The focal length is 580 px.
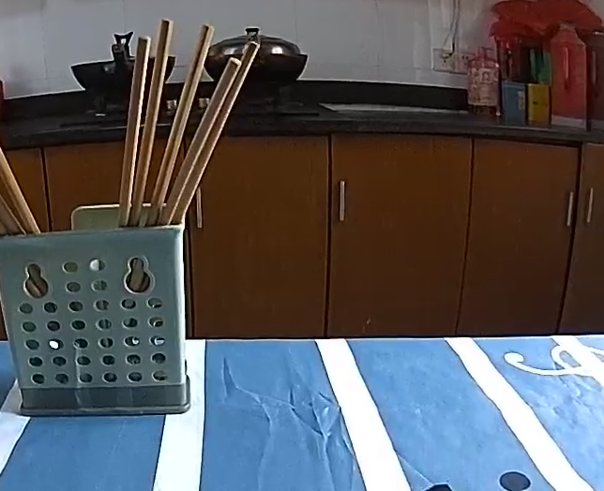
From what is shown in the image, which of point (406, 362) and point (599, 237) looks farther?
point (599, 237)

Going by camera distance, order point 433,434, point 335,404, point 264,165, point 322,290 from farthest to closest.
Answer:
1. point 322,290
2. point 264,165
3. point 335,404
4. point 433,434

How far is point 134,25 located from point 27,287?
174.4 cm

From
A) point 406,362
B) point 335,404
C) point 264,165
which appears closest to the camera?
point 335,404

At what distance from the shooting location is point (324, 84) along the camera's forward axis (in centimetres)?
201.1

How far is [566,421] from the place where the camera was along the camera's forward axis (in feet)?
1.361

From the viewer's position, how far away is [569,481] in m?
0.341

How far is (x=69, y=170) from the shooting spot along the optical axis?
1.414 metres

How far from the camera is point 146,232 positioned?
35.5 centimetres

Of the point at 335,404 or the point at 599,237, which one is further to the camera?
the point at 599,237

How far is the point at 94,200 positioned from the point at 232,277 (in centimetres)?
42.3

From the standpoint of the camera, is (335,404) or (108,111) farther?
(108,111)

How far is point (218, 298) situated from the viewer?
5.174 feet

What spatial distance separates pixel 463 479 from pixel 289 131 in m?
1.227

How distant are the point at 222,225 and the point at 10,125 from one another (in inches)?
32.37

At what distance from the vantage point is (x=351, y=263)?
1606mm

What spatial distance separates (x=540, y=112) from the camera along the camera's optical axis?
1889 mm

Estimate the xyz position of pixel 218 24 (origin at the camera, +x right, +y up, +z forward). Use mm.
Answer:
(-254, 772, 1904)

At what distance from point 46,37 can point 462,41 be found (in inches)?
59.11

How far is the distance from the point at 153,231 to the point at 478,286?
1470mm

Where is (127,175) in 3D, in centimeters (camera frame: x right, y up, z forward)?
(-10.3, 4.3, 33.5)

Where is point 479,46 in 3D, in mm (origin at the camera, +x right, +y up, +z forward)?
(701, 762, 2056)

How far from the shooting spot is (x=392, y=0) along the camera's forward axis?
77.59 inches
